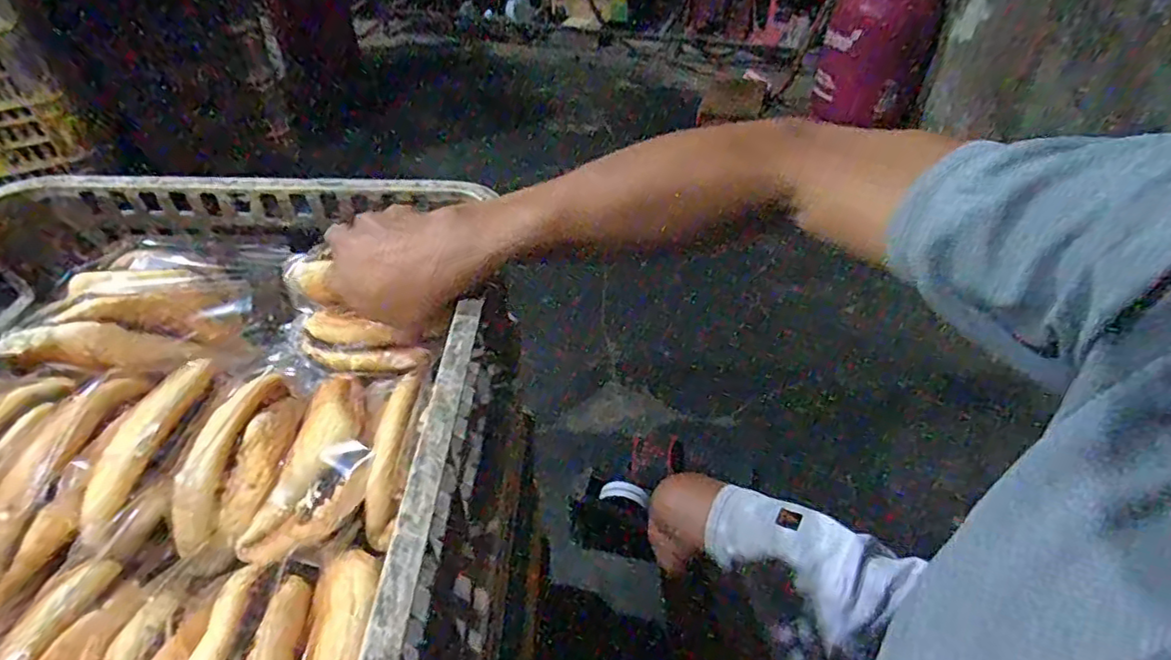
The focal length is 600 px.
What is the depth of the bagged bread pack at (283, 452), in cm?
37.8
